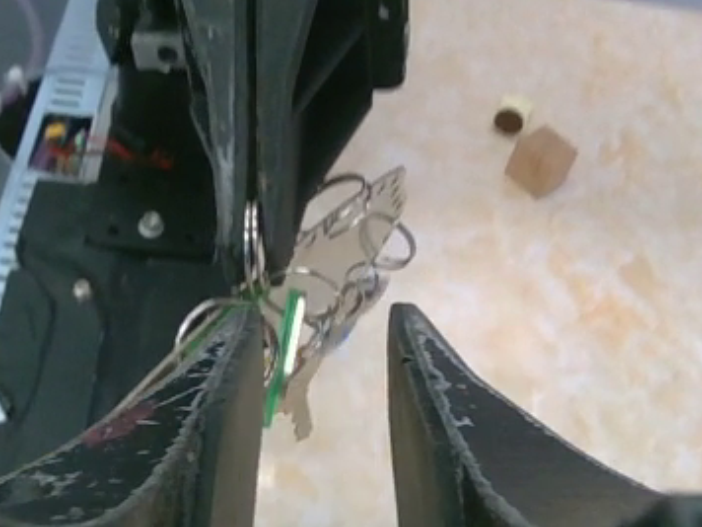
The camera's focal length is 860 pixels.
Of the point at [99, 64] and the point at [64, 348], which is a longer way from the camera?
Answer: The point at [99, 64].
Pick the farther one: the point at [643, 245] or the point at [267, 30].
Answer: The point at [643, 245].
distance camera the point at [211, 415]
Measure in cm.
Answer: About 9.6 cm.
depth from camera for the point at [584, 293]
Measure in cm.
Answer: About 50.6 cm.
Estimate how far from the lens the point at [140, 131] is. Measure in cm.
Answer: About 48.8 cm.
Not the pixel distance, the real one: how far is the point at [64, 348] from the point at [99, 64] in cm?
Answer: About 22.4 cm.
